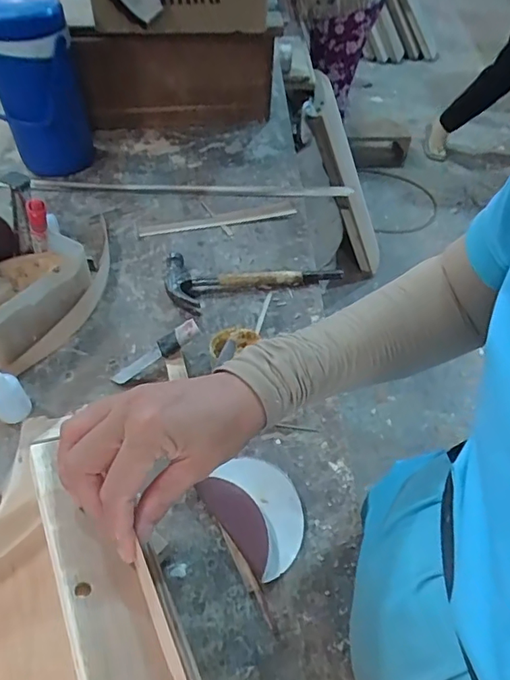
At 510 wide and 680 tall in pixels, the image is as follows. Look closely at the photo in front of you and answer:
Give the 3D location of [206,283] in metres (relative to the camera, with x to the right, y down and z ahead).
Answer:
(-0.065, -0.075, 0.661)

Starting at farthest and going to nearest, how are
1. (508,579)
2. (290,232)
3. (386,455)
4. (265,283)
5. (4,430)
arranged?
(386,455), (290,232), (265,283), (4,430), (508,579)

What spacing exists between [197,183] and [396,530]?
0.643 meters

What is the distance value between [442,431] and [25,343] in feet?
4.370

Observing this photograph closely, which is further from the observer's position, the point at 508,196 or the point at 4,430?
the point at 4,430

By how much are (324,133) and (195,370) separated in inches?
45.50

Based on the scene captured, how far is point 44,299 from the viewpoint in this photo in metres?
0.558

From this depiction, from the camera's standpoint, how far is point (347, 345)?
345mm

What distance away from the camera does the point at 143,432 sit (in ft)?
0.886

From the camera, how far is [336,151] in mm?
1639

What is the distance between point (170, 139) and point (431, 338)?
709 millimetres

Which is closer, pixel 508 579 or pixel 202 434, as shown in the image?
pixel 508 579

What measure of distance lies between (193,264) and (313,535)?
0.397 metres

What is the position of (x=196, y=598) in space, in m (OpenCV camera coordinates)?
(-0.050, 0.222, 0.424)

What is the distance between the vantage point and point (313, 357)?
0.333 metres

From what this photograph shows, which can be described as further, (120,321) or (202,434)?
(120,321)

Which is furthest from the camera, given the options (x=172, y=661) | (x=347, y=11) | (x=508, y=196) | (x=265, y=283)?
(x=347, y=11)

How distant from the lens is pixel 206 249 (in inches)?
28.14

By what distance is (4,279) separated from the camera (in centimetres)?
59.1

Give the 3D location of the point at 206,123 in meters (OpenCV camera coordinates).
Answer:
(-0.092, -0.411, 0.939)

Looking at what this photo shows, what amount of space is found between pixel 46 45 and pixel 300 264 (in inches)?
18.15

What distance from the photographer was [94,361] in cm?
58.1

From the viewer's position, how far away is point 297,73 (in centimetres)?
139.2
